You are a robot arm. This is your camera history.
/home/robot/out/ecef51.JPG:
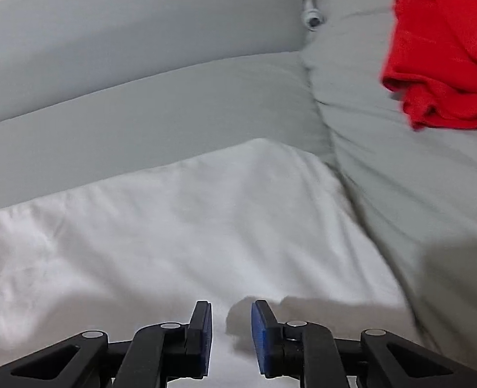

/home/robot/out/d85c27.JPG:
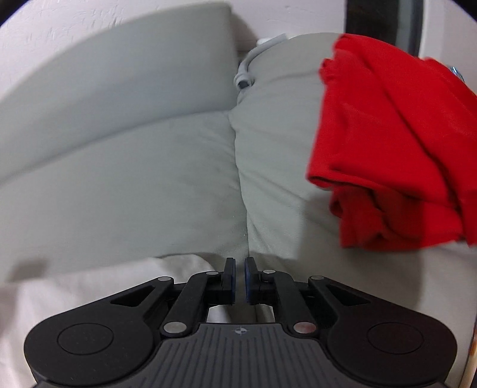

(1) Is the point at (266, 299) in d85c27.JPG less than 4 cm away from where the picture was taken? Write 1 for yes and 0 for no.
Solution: 0
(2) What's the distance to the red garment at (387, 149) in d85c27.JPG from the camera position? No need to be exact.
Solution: 12 cm or so.
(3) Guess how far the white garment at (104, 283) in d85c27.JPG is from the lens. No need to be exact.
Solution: Depth: 15 cm.
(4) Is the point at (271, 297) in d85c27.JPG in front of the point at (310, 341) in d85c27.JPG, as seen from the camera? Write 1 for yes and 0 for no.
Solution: 0
